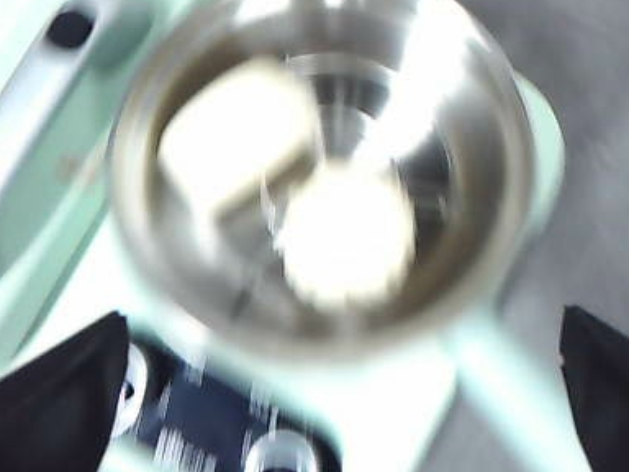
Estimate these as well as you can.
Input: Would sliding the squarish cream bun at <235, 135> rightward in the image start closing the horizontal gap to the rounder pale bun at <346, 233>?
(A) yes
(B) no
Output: (A)
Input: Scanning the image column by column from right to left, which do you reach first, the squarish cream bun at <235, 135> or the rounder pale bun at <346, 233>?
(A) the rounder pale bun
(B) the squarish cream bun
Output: (A)
